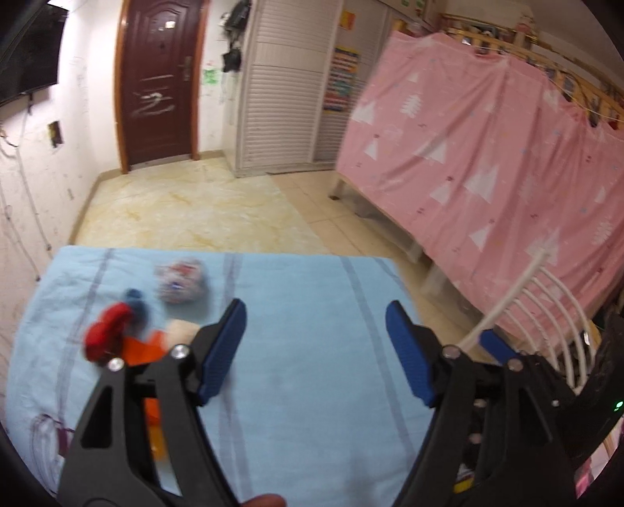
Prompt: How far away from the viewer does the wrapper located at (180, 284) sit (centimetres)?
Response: Looks like 23.1 centimetres.

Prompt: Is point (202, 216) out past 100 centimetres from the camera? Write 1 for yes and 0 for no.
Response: 1

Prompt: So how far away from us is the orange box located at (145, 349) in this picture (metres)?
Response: Approximately 0.171 metres.

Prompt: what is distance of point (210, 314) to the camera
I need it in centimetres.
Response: The camera is 24.7 centimetres from point (210, 314).

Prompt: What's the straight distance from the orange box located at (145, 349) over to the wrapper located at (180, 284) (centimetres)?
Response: It's about 8.4 centimetres.

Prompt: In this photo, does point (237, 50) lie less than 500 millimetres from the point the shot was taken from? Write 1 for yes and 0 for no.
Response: 0

